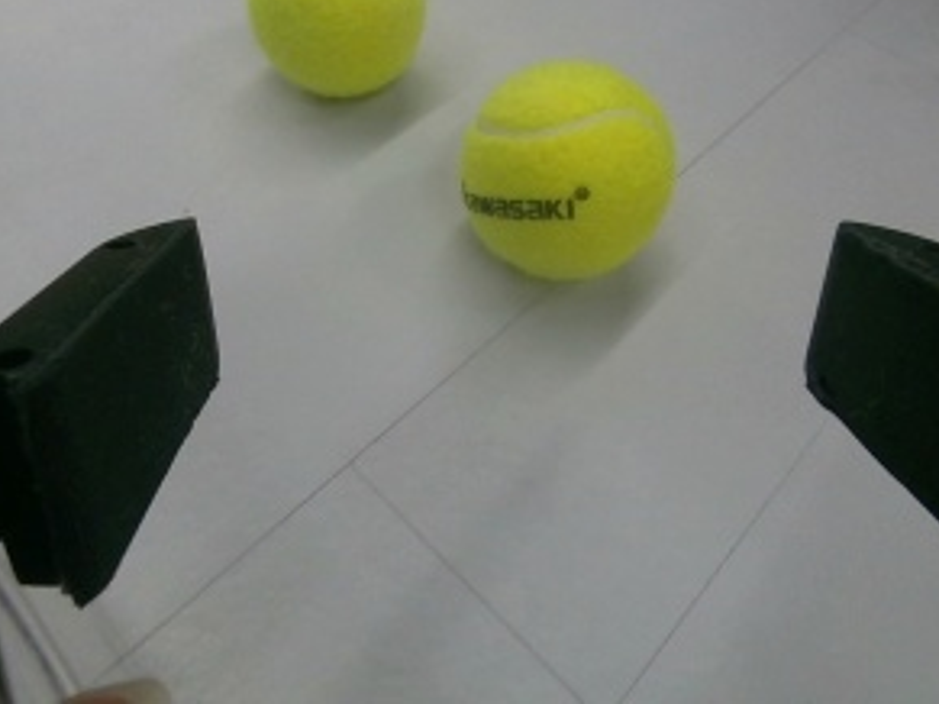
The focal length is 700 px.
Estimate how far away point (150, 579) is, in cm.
17.6
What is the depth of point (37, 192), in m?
0.244
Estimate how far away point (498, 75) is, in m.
0.293
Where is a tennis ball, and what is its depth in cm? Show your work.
Location: (569, 150)
Edges: (567, 62), (567, 279)
Size in pixels = 279 - 62 = 217 px
True size ~ 6.2 cm
Depth = focal length * true size / size in pixels = 700 * 6.2 / 217 = 20.0 cm
